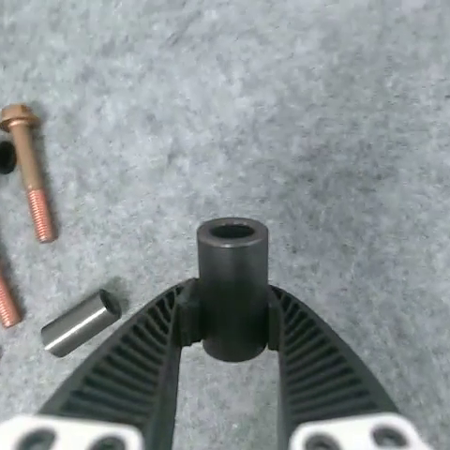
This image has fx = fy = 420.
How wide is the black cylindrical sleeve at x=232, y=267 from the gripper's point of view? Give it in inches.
0.7 inches, roughly.

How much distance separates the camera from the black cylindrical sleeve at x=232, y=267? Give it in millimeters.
Roughly 110 millimeters from the viewpoint.

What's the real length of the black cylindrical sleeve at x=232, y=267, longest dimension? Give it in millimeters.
close to 42 millimeters

